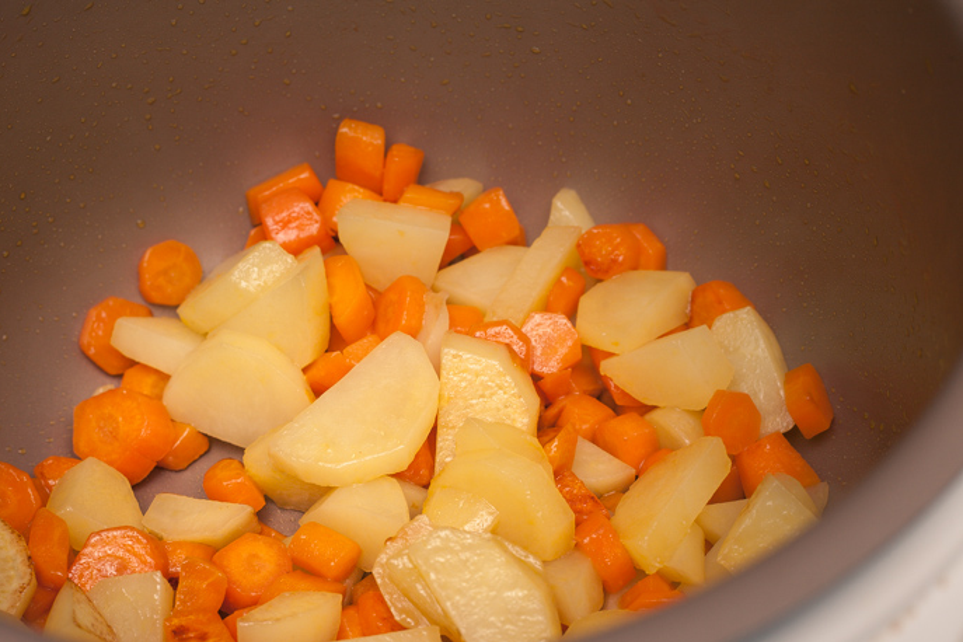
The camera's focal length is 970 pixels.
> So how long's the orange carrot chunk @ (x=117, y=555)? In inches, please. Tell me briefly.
At its longest, the orange carrot chunk @ (x=117, y=555) measures roughly 0.9 inches.
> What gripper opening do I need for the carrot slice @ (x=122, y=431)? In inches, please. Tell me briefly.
The true width of the carrot slice @ (x=122, y=431) is 1.0 inches.
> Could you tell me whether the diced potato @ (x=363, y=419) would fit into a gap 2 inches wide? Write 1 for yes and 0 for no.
1
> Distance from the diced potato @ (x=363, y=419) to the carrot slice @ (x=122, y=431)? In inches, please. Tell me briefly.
The distance of the carrot slice @ (x=122, y=431) from the diced potato @ (x=363, y=419) is about 2.6 inches.
